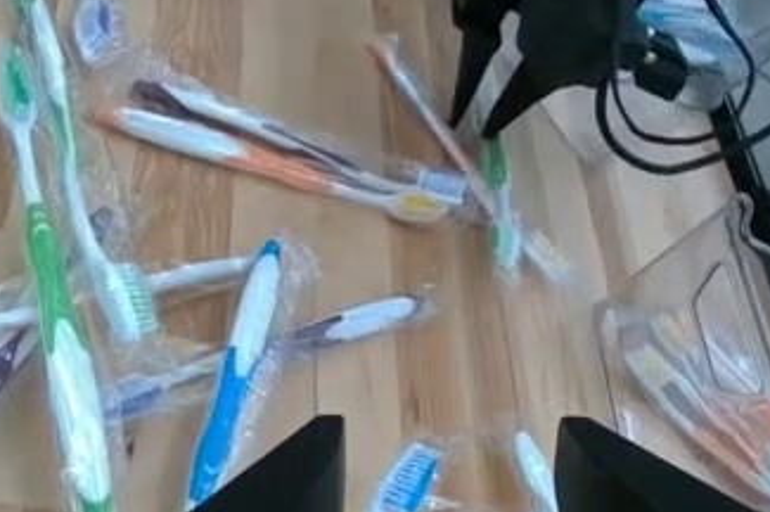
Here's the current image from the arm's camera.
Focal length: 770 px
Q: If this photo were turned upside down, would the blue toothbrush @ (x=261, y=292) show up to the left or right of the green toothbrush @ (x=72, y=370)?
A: Left
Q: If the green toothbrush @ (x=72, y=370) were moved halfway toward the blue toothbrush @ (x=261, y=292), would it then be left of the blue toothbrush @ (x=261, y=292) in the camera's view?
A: Yes
